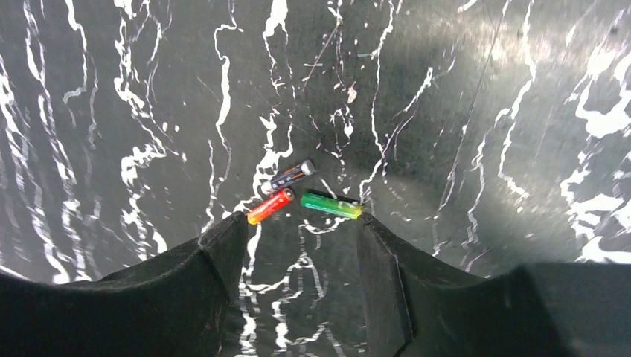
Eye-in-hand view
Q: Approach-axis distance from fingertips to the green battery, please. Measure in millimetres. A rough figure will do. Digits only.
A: 52
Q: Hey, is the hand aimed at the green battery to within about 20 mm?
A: no
